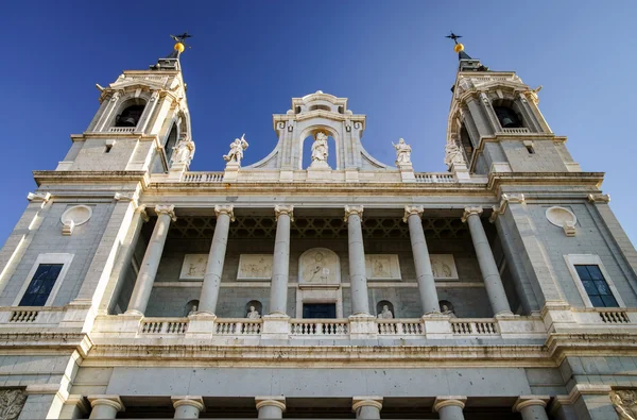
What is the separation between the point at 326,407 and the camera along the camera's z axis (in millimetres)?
18047

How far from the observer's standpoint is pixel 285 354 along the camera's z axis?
1783 centimetres

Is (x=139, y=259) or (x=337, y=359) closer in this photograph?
(x=337, y=359)

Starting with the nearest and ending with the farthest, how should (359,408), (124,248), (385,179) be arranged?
(359,408), (124,248), (385,179)

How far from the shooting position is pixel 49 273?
20.3m

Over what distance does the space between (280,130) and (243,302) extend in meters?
9.88

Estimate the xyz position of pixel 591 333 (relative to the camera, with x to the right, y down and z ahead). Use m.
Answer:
(9.12, 4.11, 17.55)

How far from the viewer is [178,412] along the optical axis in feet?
55.3

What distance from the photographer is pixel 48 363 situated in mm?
17016

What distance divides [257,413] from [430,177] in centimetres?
1384

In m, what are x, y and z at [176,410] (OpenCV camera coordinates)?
(-4.56, 6.46, 16.92)

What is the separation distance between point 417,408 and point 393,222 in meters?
9.56

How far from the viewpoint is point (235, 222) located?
25.4 metres

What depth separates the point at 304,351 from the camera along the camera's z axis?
1786cm

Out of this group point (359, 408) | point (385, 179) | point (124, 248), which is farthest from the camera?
point (385, 179)

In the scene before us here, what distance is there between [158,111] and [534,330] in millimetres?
21648

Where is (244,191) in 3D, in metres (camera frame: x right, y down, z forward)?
(-3.40, -0.83, 24.23)

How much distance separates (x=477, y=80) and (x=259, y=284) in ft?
59.7

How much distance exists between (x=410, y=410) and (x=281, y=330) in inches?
207

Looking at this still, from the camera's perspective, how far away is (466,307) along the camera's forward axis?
77.2 ft

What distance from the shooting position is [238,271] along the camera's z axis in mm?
24641

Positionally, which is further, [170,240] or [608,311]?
[170,240]
